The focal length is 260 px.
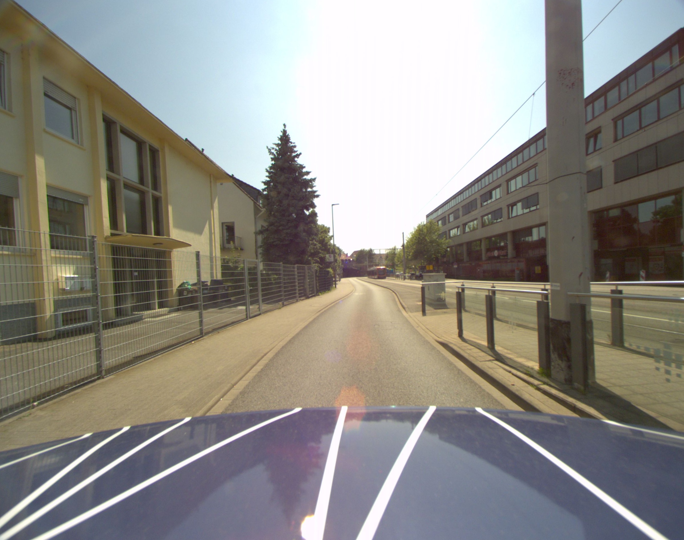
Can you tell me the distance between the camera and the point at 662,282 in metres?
24.0

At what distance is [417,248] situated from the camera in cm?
5353

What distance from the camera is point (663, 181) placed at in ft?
61.4

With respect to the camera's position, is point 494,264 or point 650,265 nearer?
point 650,265

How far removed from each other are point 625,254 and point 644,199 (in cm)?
858

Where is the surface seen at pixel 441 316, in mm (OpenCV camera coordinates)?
(3694, 1746, 9589)

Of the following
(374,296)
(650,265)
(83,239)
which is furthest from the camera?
(650,265)

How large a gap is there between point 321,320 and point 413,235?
56.3 metres

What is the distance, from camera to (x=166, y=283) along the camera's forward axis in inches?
423

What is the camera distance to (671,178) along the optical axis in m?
18.2

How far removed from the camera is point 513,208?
37.7 meters

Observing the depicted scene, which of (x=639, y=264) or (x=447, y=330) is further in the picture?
(x=639, y=264)

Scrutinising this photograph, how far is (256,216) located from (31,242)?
16.6 meters

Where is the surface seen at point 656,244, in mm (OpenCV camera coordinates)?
(24827, -1967, 20320)

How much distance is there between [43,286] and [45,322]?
2.80ft

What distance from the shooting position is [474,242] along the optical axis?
164 feet

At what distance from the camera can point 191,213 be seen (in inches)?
504

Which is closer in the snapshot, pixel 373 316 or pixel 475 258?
pixel 373 316

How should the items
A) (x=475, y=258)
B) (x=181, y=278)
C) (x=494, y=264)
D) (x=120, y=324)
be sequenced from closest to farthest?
(x=120, y=324)
(x=181, y=278)
(x=494, y=264)
(x=475, y=258)

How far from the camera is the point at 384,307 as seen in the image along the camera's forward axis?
13.9 metres

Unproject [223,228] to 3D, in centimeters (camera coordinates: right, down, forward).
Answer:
(-981, -340, 2181)

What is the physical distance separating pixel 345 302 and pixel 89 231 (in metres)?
11.8

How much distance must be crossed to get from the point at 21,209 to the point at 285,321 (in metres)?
7.06
